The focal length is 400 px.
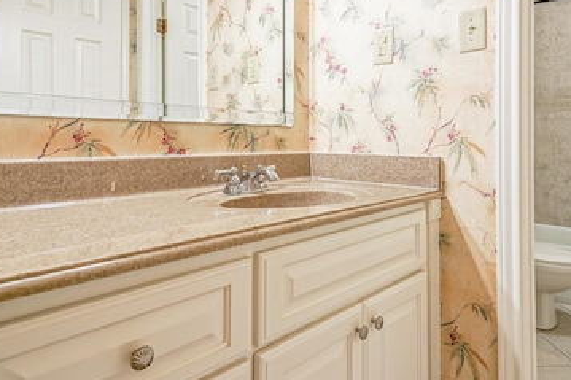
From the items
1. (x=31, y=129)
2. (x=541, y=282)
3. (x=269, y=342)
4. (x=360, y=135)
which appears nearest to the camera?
(x=269, y=342)

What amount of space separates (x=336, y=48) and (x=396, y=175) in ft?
1.69

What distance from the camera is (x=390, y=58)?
49.1 inches

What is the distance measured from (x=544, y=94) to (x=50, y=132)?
10.3ft

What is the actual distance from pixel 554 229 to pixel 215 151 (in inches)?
103

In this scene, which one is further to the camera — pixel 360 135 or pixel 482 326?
pixel 360 135

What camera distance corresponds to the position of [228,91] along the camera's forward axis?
4.25ft

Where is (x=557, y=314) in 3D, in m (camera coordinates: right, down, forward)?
(1.55, 0.68, 2.31)

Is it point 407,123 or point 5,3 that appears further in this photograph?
point 407,123

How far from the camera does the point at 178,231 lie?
65cm

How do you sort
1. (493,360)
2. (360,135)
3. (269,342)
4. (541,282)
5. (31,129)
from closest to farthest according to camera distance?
(269,342)
(31,129)
(493,360)
(360,135)
(541,282)

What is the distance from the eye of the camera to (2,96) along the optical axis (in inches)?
34.6

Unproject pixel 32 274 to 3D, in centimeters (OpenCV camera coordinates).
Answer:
(-27, 8, 46)

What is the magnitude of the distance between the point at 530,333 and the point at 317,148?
2.84ft

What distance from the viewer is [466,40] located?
3.50ft

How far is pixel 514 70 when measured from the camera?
38.6 inches

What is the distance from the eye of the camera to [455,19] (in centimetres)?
109

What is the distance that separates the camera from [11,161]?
89 centimetres

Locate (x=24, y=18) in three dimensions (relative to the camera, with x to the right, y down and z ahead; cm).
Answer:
(-58, -39, 89)

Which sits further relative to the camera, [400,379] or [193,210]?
[400,379]

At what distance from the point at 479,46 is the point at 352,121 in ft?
1.59

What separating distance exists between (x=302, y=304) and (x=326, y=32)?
1.03 metres

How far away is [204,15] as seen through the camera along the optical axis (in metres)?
1.21
